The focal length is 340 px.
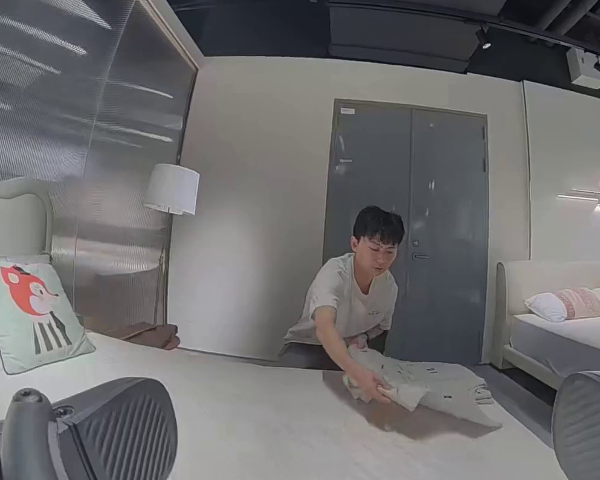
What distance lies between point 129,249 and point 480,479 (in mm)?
2476

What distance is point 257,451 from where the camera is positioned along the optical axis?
0.681 m

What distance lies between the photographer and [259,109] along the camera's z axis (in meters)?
2.989

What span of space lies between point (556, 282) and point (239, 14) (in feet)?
13.296

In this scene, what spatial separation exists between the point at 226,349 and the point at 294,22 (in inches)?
123.56

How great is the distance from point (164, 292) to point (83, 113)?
5.430 ft

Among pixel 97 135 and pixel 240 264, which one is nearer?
pixel 97 135

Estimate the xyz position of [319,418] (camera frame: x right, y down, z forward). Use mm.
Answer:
(34, 482, 856)

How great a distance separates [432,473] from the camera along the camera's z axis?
572 mm

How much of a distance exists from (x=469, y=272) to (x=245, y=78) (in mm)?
2737

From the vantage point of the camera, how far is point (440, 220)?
276.6cm

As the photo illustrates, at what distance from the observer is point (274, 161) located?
2942 mm

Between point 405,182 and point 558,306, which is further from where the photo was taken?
point 405,182

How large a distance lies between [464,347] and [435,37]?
2.725 metres

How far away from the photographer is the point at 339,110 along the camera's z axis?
2.912 meters

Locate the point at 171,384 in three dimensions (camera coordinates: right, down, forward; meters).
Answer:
(-0.421, 0.457, 1.006)

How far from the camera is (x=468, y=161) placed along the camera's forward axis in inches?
108.43

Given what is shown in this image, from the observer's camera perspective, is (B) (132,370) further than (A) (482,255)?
No

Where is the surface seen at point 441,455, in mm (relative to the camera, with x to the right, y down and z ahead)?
(290, 494, 632)

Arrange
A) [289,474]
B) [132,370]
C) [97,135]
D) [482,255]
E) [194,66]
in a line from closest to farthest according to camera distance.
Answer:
[289,474] < [132,370] < [97,135] < [482,255] < [194,66]

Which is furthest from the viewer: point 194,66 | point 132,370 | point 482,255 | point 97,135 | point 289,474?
point 194,66

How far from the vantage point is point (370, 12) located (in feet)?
7.305

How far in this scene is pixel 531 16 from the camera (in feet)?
8.182
